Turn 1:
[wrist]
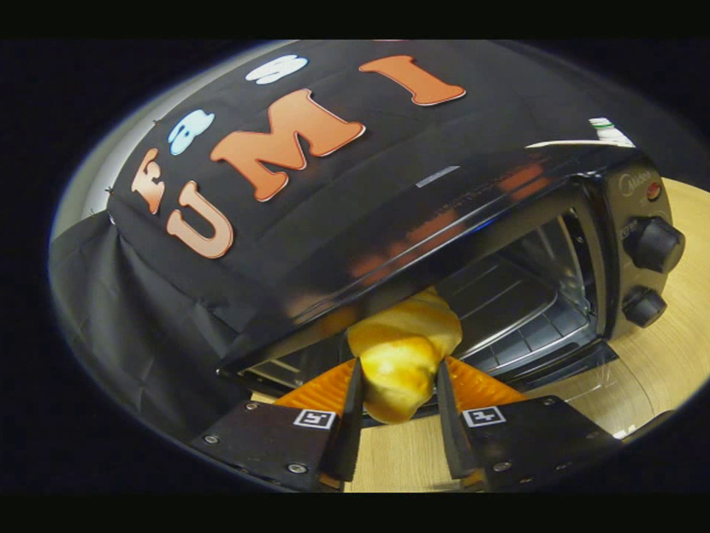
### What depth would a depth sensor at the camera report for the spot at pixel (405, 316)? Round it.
About 0.13 metres.

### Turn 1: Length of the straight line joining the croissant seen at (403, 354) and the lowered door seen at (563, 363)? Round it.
About 0.15 metres.

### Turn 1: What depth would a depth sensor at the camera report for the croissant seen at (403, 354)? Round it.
About 0.12 metres.

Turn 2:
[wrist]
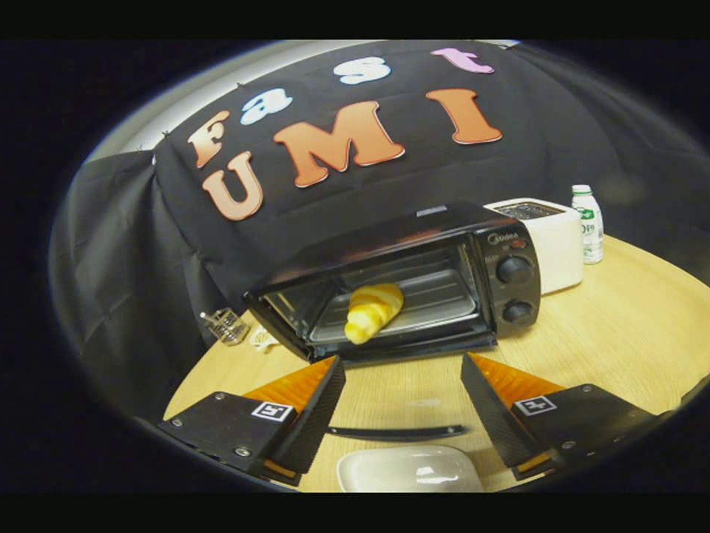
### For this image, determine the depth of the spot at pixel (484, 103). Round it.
About 0.53 metres.

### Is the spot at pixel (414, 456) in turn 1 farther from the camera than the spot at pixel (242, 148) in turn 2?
No.

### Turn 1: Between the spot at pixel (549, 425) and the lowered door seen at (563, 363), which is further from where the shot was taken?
The lowered door seen at (563, 363).

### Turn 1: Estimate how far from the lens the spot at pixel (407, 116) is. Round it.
About 0.49 metres.

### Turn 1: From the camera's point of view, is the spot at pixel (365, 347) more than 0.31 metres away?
No.

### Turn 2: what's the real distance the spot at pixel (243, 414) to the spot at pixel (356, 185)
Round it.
About 0.80 metres.

